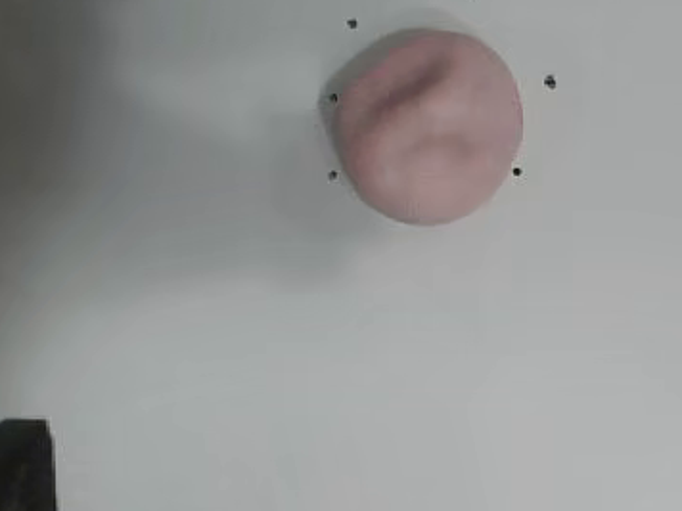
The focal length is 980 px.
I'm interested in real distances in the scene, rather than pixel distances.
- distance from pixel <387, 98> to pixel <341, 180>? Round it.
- Roughly 0.03 m.
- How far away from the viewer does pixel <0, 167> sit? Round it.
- Roughly 0.29 m.
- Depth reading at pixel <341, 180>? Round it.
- Roughly 0.29 m.
